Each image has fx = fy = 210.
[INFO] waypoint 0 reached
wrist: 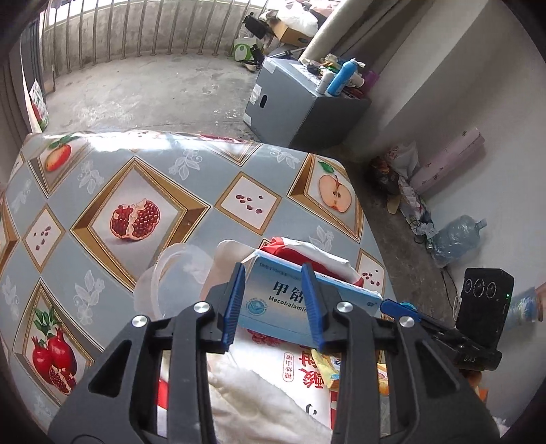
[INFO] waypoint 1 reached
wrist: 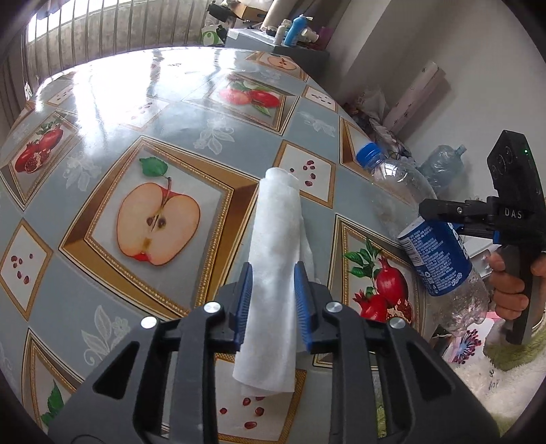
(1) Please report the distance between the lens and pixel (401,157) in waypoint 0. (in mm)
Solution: 1239
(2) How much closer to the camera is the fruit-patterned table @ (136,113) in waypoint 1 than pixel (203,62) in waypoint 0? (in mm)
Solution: 1164
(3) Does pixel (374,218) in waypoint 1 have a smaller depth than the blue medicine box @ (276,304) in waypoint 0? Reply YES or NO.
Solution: NO.
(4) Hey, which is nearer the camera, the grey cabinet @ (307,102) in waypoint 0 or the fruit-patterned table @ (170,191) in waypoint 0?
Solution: fruit-patterned table
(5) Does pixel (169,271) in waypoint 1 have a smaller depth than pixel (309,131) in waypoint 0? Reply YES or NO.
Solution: YES.
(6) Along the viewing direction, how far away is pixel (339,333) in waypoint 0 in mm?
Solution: 70
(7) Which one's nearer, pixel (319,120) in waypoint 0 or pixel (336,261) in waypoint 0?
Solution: pixel (336,261) in waypoint 0
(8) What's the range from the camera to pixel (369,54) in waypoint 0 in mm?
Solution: 917
